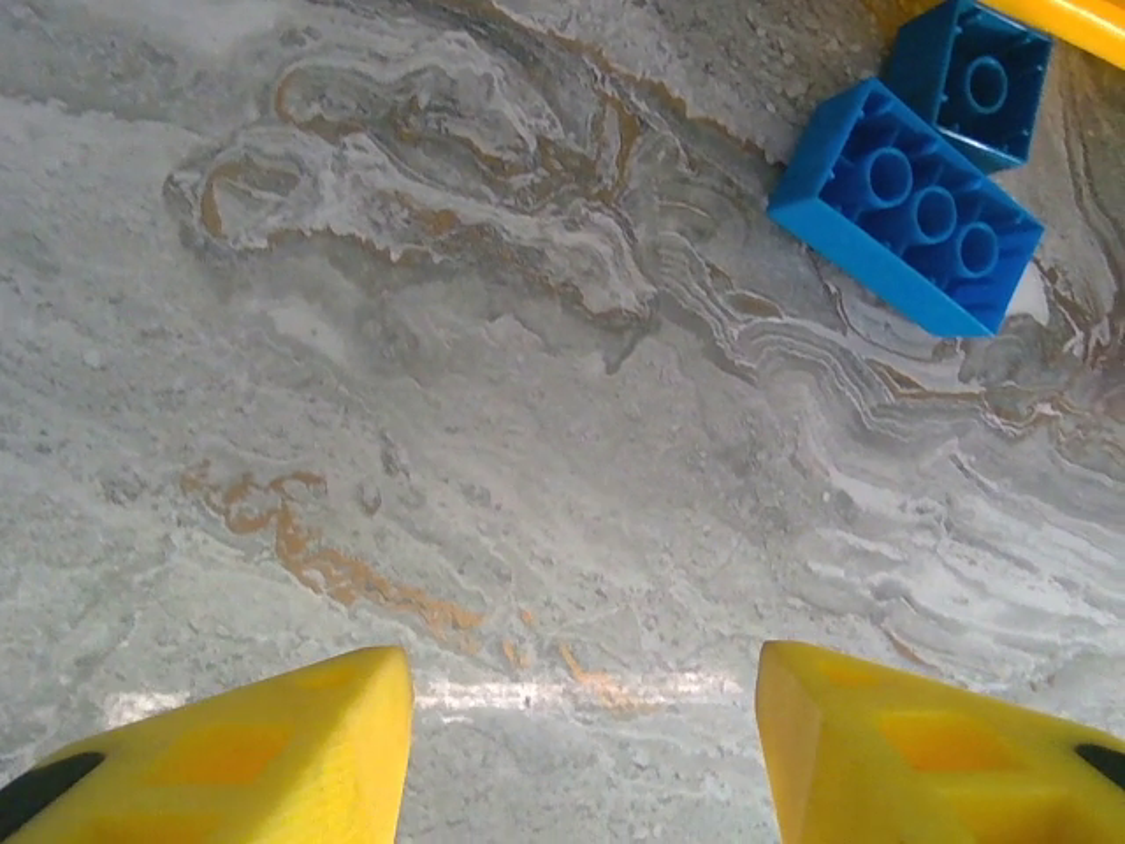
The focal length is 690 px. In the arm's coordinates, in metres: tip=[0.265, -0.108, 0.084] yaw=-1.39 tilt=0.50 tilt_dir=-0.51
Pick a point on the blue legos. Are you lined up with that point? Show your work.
Blue legos: pixel (902, 206)
Spot straight below the gripper: (479, 553)
Offset right in the picture ≈ 0.098 m
Offset up in the picture ≈ 0.081 m
Picture right, in the arm's axes = (cos(yaw), sin(yaw)) = (cos(-1.39), sin(-1.39)) = (0.180, -0.984)
Picture up, in the arm's axes = (-sin(yaw), cos(yaw)) = (0.984, 0.180)
Move = offset right * picture right + offset up * picture up = 0.098 * (0.180, -0.984) + 0.081 * (0.984, 0.180) = (0.097, -0.082) m
Goal = tip + move = (0.265, -0.108) + (0.097, -0.082) = (0.362, -0.190) m
Distance to move = sqrt(0.097^2 + (-0.082)^2) = 0.127 m
Lined up (within 0.02 m)? 0.127 >= 0.02, so no
